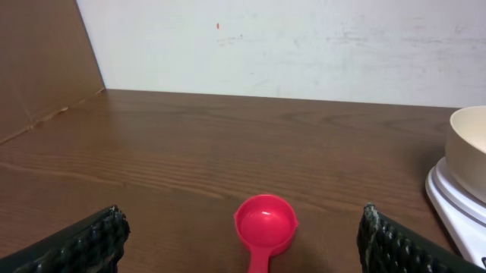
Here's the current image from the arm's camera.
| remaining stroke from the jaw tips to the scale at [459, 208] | 139mm |
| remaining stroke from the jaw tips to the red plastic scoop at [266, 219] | 140mm |
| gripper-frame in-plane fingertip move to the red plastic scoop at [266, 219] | right 25mm, down 137mm |
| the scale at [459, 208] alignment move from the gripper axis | right 240mm, down 119mm |
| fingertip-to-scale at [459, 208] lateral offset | right 240mm |
